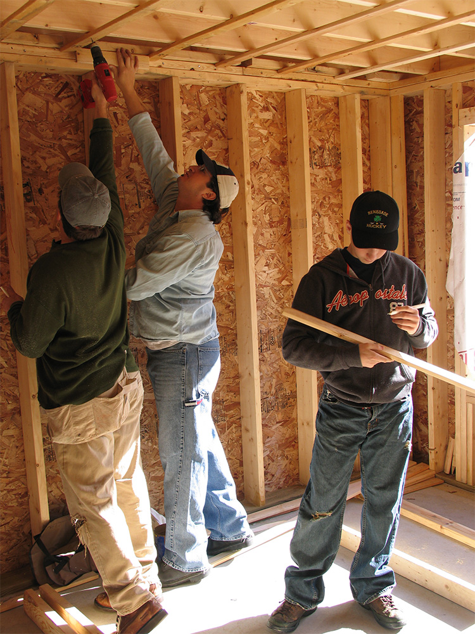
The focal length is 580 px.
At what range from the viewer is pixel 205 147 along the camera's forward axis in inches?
142

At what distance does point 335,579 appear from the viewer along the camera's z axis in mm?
3014

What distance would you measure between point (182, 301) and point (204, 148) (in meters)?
1.21

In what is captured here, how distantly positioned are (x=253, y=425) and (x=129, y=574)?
145cm

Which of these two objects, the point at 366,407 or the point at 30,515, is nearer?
the point at 366,407

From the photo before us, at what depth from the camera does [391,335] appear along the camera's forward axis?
251cm

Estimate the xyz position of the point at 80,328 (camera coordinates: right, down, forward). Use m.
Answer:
(-0.66, 0.05, 2.40)

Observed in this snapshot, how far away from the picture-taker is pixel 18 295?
2760mm

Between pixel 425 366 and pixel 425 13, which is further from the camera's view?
pixel 425 13

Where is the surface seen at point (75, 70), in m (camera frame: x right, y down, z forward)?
(-0.83, -1.27, 2.95)

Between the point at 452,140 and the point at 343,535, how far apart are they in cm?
277

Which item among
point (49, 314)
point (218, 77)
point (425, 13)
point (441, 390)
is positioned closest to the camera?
point (49, 314)

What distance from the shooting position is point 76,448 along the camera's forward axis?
2.50 m

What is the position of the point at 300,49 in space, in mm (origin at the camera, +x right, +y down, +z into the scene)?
(383, -1628, 3500)

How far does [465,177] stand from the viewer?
3.90 meters

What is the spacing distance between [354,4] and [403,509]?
299cm

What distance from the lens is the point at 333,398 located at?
254 cm

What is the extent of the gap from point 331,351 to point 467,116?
7.96 feet

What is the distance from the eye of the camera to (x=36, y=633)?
2.65 m

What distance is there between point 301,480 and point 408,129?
276 cm

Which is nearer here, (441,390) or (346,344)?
(346,344)

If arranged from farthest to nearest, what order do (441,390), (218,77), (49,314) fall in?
(441,390)
(218,77)
(49,314)

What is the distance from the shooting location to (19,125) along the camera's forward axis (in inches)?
117
